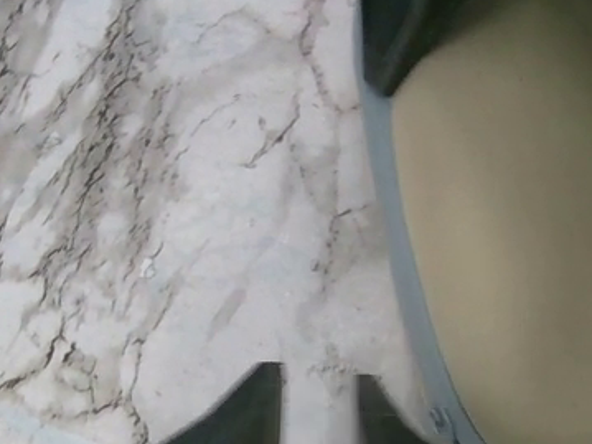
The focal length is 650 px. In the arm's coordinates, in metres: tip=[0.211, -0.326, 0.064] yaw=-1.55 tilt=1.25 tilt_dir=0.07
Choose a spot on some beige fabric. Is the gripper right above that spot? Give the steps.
Beige fabric: at (579, 334)
Spot straight below the gripper: (340, 431)
Error right in the image ≈ 0.060 m
Error up in the image ≈ 0.011 m
Image right, in the arm's axes = (cos(yaw), sin(yaw)) = (cos(-1.55), sin(-1.55)) = (0.021, -1.000)
Image up, in the arm's axes = (-sin(yaw), cos(yaw)) = (1.000, 0.021)
Move = error right × image right + error up × image up = 0.060 × (0.021, -1.000) + 0.011 × (1.000, 0.021) = (0.012, -0.060) m
New position = tip + move = (0.211, -0.326) + (0.012, -0.060) = (0.223, -0.386) m
Distance to move = √(0.012² + (-0.060)²) = 0.061 m
Lined up (within 0.02 m)? 0.061 ≥ 0.02, so no
